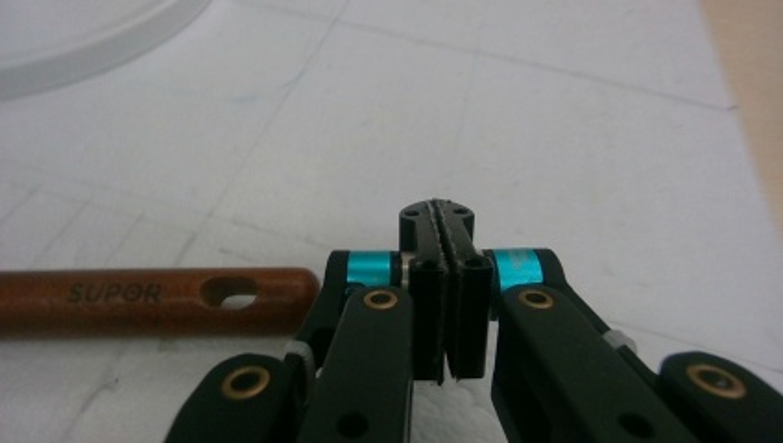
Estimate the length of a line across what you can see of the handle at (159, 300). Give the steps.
True span ≈ 1.7 cm
Edges: (159, 270), (159, 333)
Apparent span = 333 - 270 = 63 px
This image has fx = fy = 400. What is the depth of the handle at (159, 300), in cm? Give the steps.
Depth = focal length · true span / apparent span = 400 · 1.7 / 63 = 10.8 cm
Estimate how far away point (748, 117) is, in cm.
18.5
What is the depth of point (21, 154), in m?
0.14
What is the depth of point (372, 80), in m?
0.18
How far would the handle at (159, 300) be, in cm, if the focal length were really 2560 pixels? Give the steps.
Depth = focal length · true span / apparent span = 2560 · 1.7 / 63 = 69.1 cm
